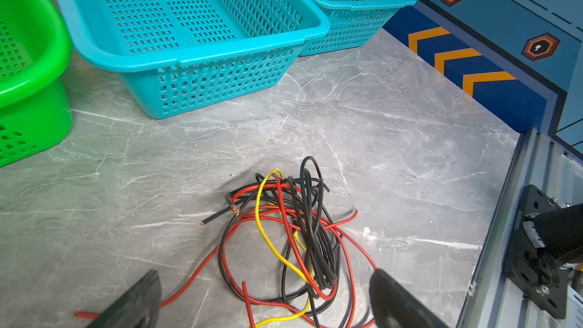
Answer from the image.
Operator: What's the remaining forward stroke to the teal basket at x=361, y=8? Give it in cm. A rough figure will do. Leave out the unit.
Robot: 31
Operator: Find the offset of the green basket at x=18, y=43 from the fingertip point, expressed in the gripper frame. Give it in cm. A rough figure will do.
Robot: left by 31, up by 9, forward by 23
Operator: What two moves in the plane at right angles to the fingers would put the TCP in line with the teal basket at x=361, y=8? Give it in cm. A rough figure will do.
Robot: right by 14, up by 13
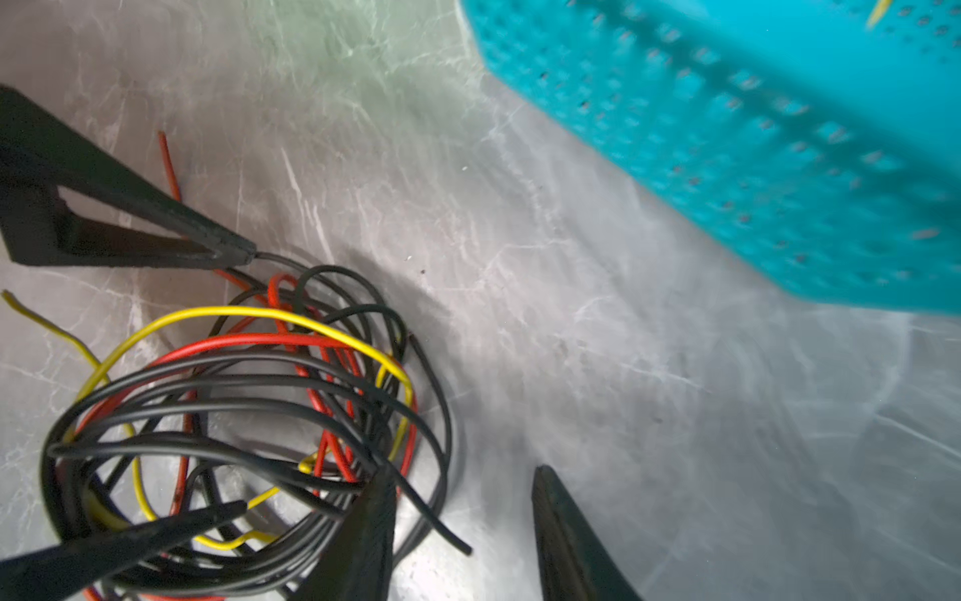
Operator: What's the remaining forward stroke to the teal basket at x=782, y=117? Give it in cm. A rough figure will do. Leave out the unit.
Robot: 3
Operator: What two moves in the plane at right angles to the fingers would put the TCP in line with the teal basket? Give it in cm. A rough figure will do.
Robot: right by 7, up by 9
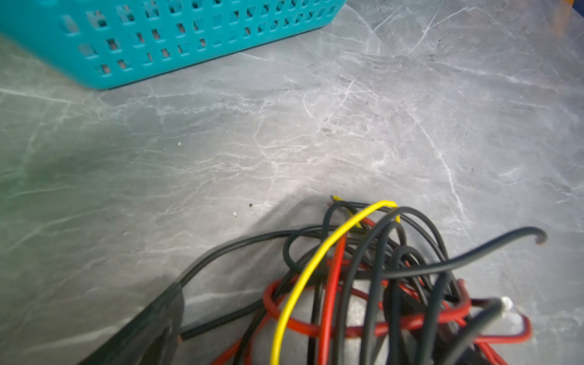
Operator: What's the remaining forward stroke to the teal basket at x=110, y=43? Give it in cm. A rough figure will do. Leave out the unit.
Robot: 5
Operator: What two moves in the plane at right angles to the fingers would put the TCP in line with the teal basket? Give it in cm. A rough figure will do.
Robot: left by 8, up by 10
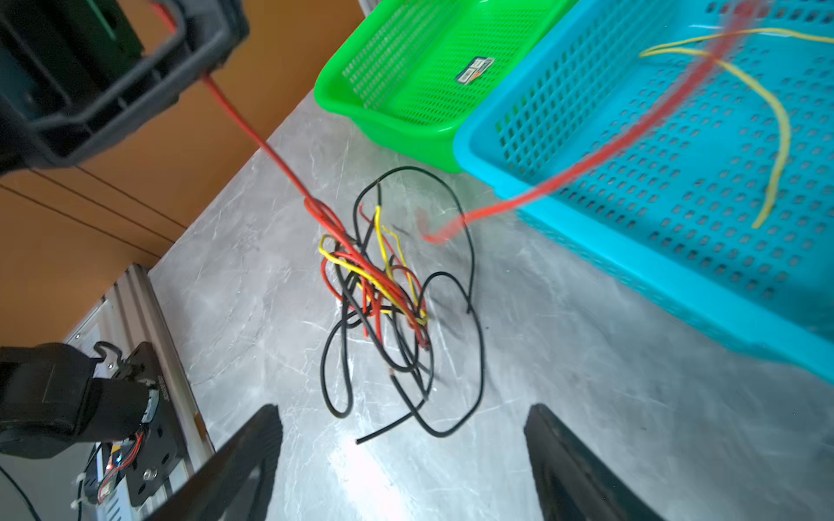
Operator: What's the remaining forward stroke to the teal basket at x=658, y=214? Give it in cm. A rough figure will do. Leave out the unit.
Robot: 18
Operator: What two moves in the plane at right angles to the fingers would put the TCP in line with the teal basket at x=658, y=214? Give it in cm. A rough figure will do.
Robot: right by 21, up by 1
